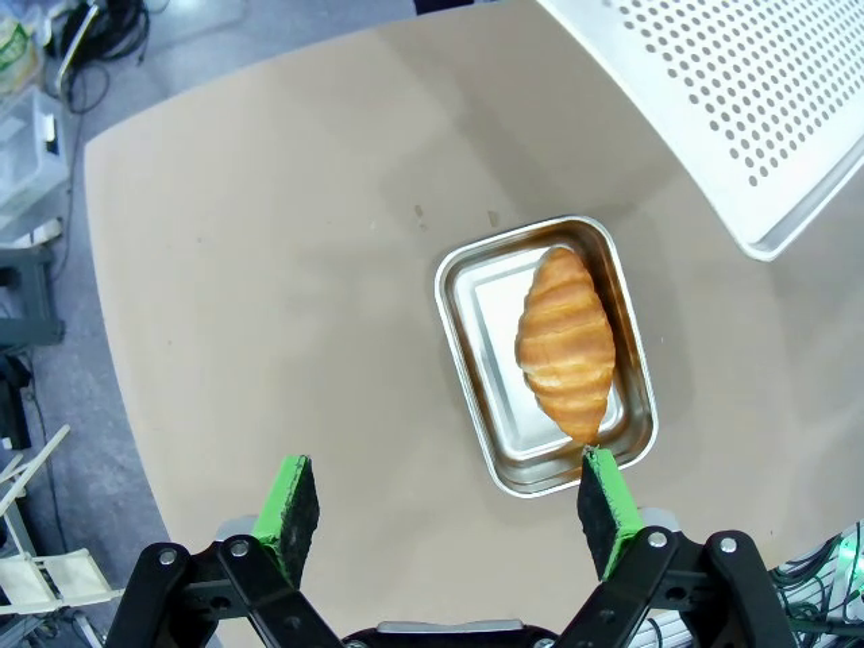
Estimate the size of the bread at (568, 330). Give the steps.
True size ≈ 12.1 cm
Edges: (555, 421), (579, 258)
Size in pixels = sqrt((579 - 555)^2 + (421 - 258)^2) = 165 px
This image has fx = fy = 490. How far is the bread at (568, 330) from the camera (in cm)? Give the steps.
Distance from the camera = focal length * true size / size in pixels = 490 * 12.1 / 165 = 35.9 cm
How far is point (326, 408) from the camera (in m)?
0.39
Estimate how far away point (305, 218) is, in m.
0.38
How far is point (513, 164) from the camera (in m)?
0.36
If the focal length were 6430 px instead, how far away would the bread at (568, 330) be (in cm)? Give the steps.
Distance from the camera = focal length * true size / size in pixels = 6430 * 12.1 / 165 = 471.5 cm
